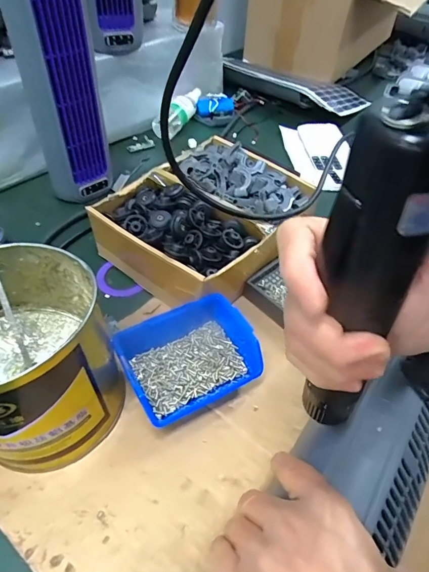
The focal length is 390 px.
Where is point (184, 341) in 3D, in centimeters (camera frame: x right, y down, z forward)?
(-2.8, 5.3, 36.8)

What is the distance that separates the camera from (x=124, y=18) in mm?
537

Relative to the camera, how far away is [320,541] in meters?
0.184

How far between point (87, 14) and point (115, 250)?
34.0cm

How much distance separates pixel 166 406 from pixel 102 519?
0.089 m

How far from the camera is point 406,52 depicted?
94.4 centimetres

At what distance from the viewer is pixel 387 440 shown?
0.249m

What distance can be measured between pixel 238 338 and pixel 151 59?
19.40 inches

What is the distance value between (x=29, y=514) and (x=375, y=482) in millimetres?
236

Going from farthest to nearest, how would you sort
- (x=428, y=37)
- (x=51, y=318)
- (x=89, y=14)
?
(x=428, y=37) → (x=89, y=14) → (x=51, y=318)

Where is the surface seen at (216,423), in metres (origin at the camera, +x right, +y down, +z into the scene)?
(0.001, 0.116, 0.330)

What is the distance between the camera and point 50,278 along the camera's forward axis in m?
0.316

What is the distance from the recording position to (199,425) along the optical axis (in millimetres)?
329

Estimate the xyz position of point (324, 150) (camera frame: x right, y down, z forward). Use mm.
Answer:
(184, -227, 657)

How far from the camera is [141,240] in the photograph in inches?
14.81

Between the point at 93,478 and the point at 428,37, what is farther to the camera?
the point at 428,37

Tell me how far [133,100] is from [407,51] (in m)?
0.735

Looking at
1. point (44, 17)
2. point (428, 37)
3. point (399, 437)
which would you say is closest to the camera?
point (399, 437)

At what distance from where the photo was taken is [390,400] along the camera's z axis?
0.267 meters

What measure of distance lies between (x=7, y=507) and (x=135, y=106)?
1.827 ft

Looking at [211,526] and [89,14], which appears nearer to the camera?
[211,526]

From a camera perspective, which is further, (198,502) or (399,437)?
(198,502)

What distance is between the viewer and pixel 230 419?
333mm
